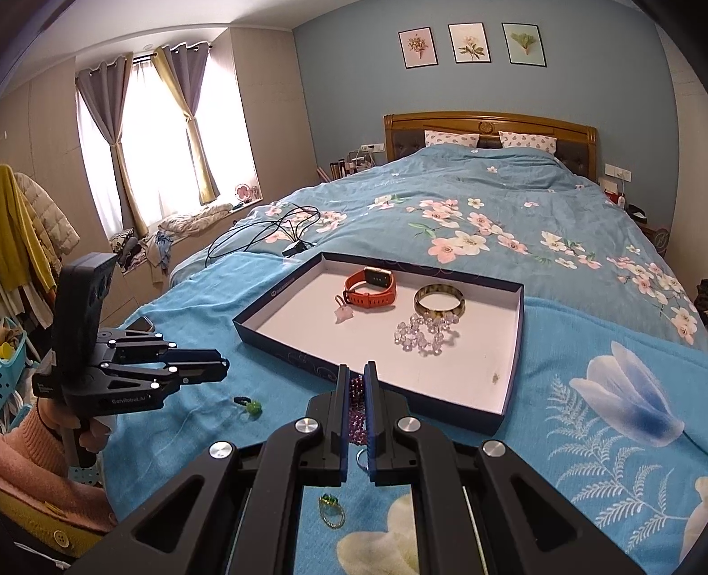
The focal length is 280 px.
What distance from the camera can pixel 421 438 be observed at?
0.070 metres

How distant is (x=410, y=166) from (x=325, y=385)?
1.628m

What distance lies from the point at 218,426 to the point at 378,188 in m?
1.109

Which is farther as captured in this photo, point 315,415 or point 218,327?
point 218,327

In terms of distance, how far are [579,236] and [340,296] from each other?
79.9 centimetres

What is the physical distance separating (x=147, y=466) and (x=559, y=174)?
200.6 centimetres

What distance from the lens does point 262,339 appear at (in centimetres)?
27.9

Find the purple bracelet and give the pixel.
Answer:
(356,413)

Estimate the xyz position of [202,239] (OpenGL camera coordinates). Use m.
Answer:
(-1.248, 0.410, -2.020)

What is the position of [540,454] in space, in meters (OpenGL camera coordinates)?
(0.144, -0.125, -0.145)

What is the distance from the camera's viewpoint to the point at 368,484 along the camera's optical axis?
0.159 m

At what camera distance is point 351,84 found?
7.027 ft

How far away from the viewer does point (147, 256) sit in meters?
1.629

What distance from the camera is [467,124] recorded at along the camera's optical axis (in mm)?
1747

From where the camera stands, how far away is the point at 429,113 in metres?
1.888

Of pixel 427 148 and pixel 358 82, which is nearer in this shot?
pixel 427 148

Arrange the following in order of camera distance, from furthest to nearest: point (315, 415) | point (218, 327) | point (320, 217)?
point (320, 217) > point (218, 327) > point (315, 415)

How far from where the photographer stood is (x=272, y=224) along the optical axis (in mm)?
1019
